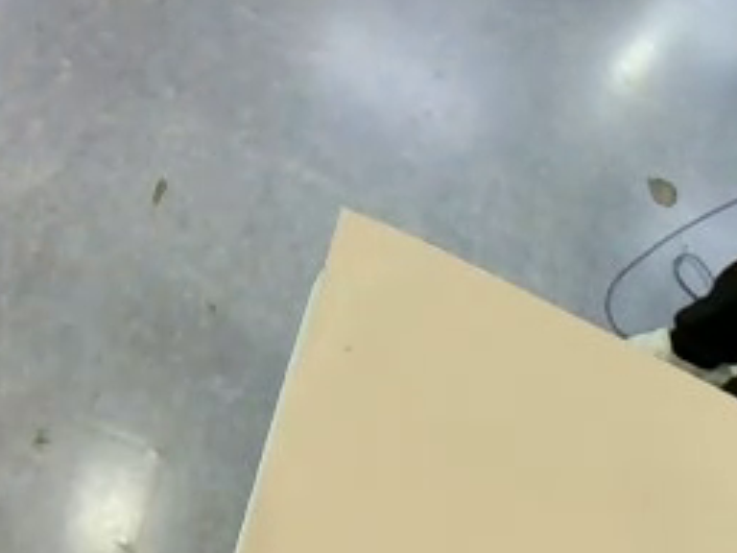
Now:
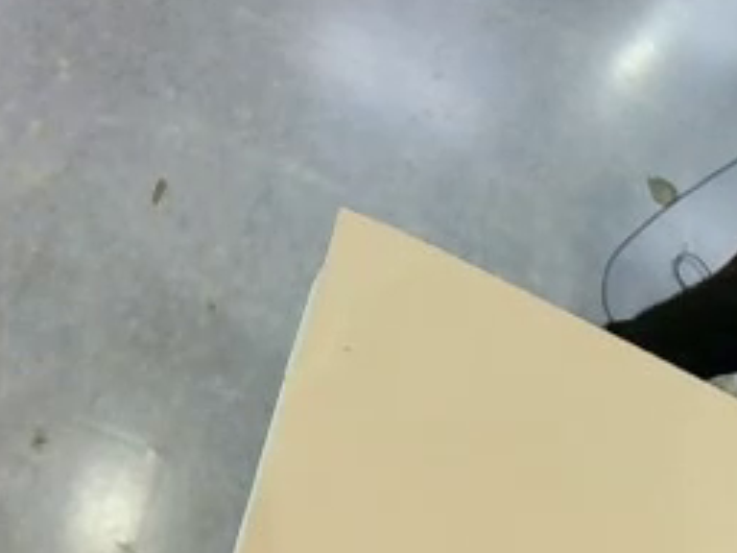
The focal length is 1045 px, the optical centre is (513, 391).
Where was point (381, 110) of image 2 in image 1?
[381, 111]
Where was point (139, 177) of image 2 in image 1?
[140, 177]
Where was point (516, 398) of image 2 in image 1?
[518, 399]
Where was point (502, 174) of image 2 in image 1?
[502, 174]
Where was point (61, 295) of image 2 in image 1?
[62, 295]
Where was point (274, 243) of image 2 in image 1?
[275, 243]
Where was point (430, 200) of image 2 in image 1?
[430, 200]
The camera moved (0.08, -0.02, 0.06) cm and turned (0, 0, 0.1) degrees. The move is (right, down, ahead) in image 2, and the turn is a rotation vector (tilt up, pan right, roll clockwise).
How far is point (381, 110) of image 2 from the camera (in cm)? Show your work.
In image 1: (381, 111)
Lens distortion: too large to triangulate
Estimated depth ≈ 179.2 cm
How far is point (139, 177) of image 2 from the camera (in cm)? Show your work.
In image 1: (140, 177)
Lens distortion: too large to triangulate
Estimated depth ≈ 146.0 cm
